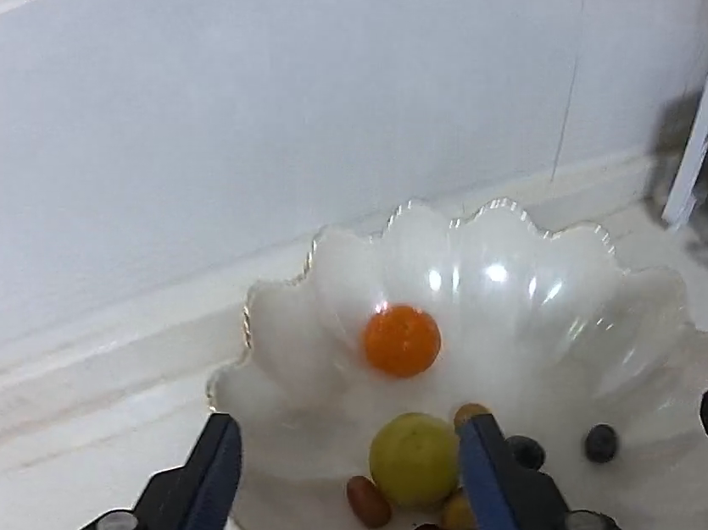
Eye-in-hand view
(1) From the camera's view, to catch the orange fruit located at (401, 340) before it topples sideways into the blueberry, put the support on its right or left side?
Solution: right
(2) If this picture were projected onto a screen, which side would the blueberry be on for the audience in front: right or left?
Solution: right
